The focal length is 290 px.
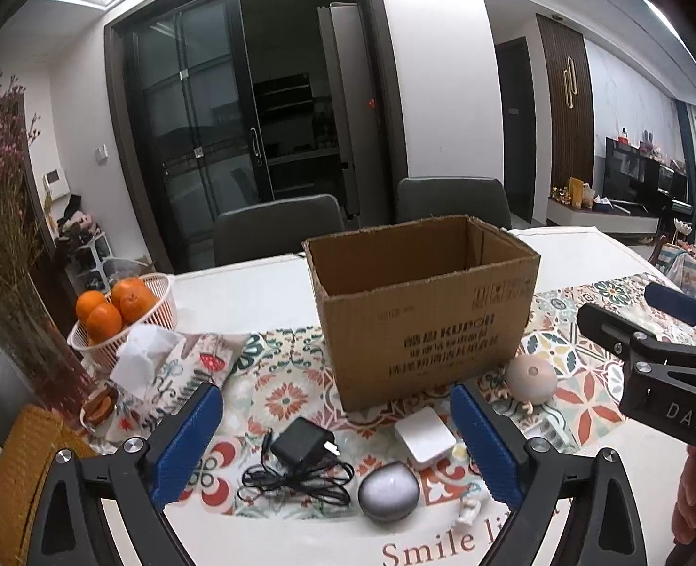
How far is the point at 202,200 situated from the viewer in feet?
4.870

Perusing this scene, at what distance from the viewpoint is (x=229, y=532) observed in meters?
0.177

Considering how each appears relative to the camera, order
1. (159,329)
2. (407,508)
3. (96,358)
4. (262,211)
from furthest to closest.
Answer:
(262,211) > (96,358) > (159,329) > (407,508)

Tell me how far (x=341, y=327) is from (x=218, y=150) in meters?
1.523

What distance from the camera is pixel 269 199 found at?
4.952 ft

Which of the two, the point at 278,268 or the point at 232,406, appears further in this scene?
the point at 278,268

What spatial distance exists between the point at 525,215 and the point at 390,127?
2315mm

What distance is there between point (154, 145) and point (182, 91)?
1.167ft

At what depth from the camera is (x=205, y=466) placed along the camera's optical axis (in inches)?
9.54

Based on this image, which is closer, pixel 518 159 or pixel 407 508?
pixel 407 508

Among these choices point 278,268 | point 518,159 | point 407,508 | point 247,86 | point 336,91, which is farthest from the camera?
point 518,159

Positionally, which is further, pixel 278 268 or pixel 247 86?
pixel 247 86

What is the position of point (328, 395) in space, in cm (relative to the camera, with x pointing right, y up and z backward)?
(-2.2, -13.2, -32.2)

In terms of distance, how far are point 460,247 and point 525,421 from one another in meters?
0.247

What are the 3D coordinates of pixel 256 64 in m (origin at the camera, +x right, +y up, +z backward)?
(-0.510, 1.290, -1.273)

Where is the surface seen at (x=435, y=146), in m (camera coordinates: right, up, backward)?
(0.452, 0.711, -1.331)

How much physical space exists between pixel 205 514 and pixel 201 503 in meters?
0.014

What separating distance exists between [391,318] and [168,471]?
0.660 feet

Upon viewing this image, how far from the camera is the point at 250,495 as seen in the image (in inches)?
8.49

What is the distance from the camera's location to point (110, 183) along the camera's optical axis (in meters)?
1.218

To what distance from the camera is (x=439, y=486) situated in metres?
0.209

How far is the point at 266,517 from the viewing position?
0.639ft

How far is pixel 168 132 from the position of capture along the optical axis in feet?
4.084
